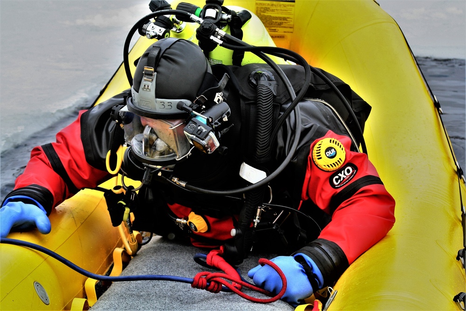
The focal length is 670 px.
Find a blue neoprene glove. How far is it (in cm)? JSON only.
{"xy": [291, 275], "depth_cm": 125.9}
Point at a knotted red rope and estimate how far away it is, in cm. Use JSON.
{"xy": [234, 278], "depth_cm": 132.0}
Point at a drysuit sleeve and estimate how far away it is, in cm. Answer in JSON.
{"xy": [346, 207], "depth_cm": 132.6}
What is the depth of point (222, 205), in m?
1.47
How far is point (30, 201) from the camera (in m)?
1.43
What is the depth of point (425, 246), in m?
1.31
